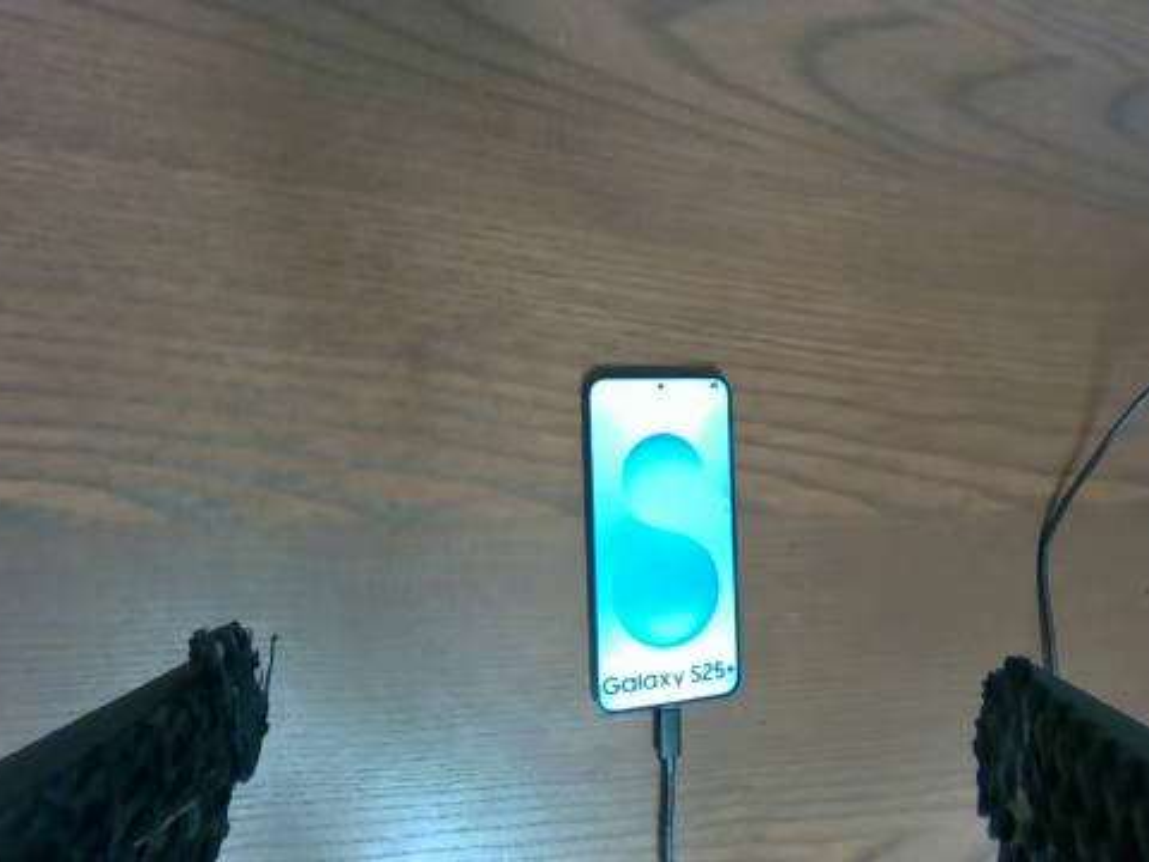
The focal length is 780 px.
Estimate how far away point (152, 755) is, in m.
0.080
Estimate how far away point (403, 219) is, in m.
0.342
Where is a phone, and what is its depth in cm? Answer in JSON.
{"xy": [657, 441], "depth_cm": 37.2}
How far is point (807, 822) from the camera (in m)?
0.405
